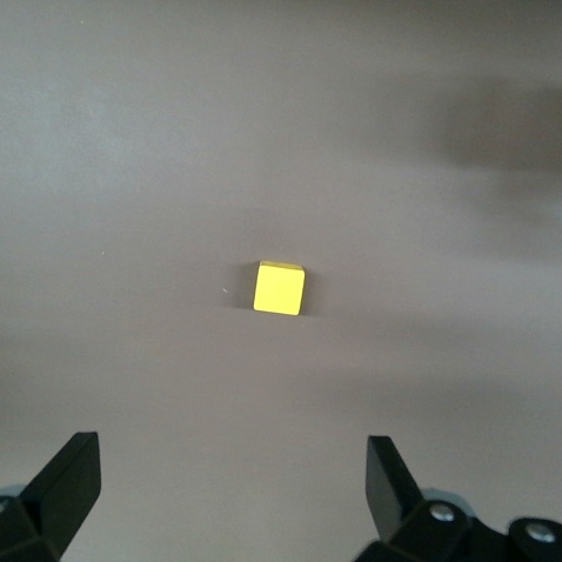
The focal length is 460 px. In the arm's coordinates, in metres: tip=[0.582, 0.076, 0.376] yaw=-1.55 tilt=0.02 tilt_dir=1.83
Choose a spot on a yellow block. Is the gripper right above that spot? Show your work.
Yellow block: pixel (279, 292)
Where the gripper would land: (262, 298)
Error right in the image ≈ 0.019 m
Error up in the image ≈ 0.007 m
Image right, in the arm's axes = (cos(yaw), sin(yaw)) = (cos(-1.55), sin(-1.55)) = (0.021, -1.000)
Image up, in the arm's axes = (-sin(yaw), cos(yaw)) = (1.000, 0.021)
Move = error right × image right + error up × image up = 0.019 × (0.021, -1.000) + 0.007 × (1.000, 0.021) = (0.007, -0.019) m
New position = tip + move = (0.582, 0.076) + (0.007, -0.019) = (0.589, 0.057) m
Length of the move = √(0.007² + (-0.019)²) = 0.02025 m
Lined up (within 0.02 m)? 0.02025 ≥ 0.02, so no
